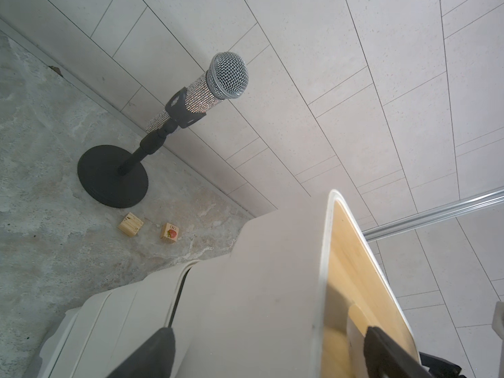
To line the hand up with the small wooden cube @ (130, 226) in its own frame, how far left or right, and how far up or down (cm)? left: 24.7, then down: 12.3
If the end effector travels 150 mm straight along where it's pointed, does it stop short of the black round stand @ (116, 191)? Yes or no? yes
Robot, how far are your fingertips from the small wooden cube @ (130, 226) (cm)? 39.2
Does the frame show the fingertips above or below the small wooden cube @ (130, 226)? below
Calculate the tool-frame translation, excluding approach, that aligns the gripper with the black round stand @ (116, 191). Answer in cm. left: 27.2, then down: 7.2
